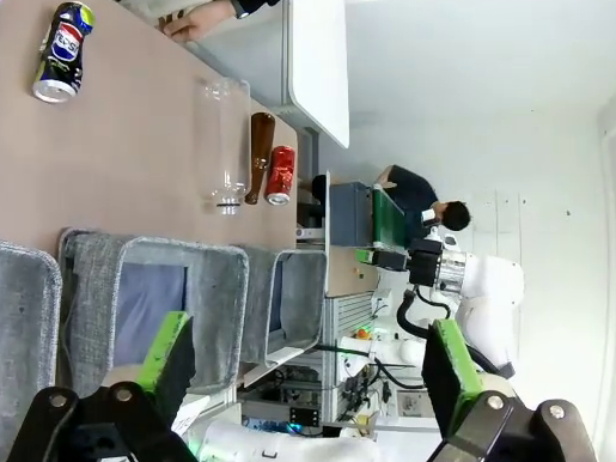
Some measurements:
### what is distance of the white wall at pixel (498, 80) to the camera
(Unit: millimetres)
About 2532 mm.

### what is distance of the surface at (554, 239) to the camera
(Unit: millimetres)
About 2915 mm.

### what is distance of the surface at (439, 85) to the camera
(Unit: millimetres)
About 2711 mm.

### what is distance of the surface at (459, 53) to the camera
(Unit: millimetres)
About 2293 mm.

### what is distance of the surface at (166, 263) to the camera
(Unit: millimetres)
About 621 mm.

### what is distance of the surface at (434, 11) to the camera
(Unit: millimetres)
About 1941 mm.

